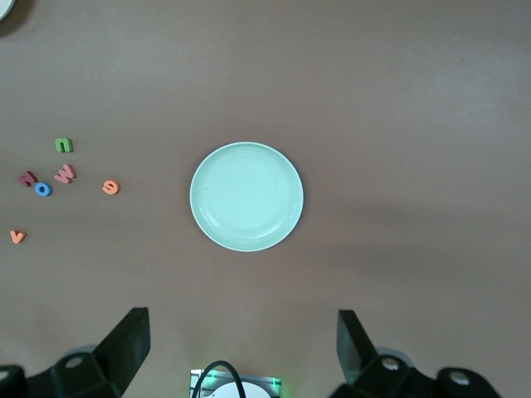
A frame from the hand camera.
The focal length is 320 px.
[INFO] the blue plate @ 246,190 left-right relation to gripper: left
[INFO] Image up/down needed from the gripper's centerline for the blue plate @ 246,190: up
[INFO] the blue plate @ 246,190 observed depth (centimetres): 58
